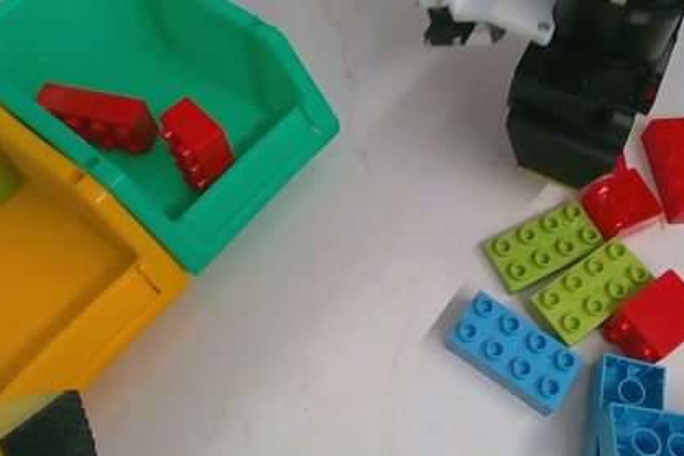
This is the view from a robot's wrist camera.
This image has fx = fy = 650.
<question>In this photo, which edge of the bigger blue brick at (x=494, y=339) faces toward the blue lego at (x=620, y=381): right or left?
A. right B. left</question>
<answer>A</answer>
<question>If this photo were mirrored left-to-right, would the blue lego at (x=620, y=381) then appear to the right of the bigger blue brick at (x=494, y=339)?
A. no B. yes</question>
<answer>A</answer>
